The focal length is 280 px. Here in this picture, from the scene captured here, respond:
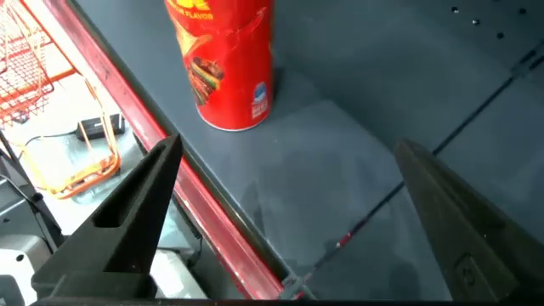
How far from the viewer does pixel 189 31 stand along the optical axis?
0.486 ft

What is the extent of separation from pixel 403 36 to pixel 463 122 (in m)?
0.12

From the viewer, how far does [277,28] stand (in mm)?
302

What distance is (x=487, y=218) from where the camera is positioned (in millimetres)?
81

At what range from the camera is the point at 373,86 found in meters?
0.27

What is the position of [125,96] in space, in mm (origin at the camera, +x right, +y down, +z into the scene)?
(-141, -55, 266)

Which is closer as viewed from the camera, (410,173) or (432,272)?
(410,173)

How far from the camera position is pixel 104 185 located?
109.1 cm

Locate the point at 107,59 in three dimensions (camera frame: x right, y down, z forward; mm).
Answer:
(-165, -95, 276)

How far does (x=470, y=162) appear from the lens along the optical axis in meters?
0.23

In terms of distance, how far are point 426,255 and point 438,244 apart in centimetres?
12.4

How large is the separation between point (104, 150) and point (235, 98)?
1151mm

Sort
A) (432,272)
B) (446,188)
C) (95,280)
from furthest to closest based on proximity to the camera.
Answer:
(432,272) → (446,188) → (95,280)

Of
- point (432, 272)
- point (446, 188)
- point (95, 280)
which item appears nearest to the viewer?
point (95, 280)

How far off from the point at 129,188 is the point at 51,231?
302 mm

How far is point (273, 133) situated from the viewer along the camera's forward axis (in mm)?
240

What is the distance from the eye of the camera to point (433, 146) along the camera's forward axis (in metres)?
0.24

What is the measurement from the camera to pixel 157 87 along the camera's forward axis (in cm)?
25.9

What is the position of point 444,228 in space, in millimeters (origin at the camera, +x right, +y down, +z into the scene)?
(56, 24, 90)

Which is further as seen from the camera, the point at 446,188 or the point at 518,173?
the point at 518,173

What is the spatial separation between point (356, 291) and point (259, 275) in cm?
6.7

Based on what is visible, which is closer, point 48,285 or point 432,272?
point 48,285
